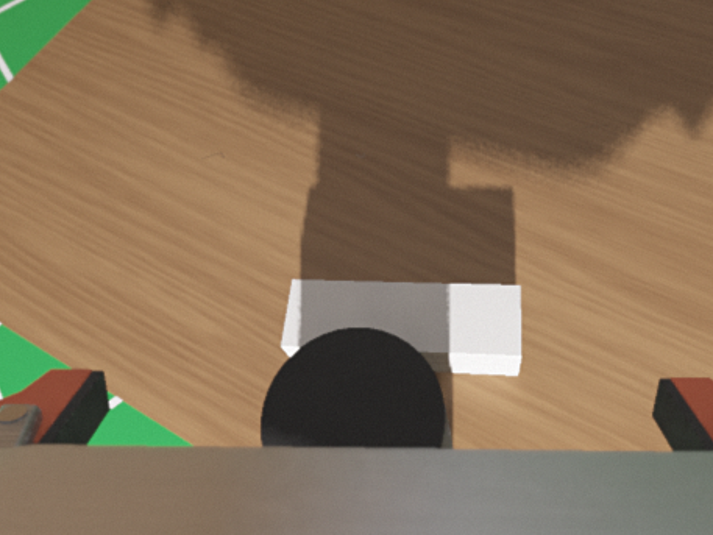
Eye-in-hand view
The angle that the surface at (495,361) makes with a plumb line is 1°.
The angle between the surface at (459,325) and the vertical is 90°.
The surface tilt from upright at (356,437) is 90°.
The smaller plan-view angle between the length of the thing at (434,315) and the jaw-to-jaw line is 4°.
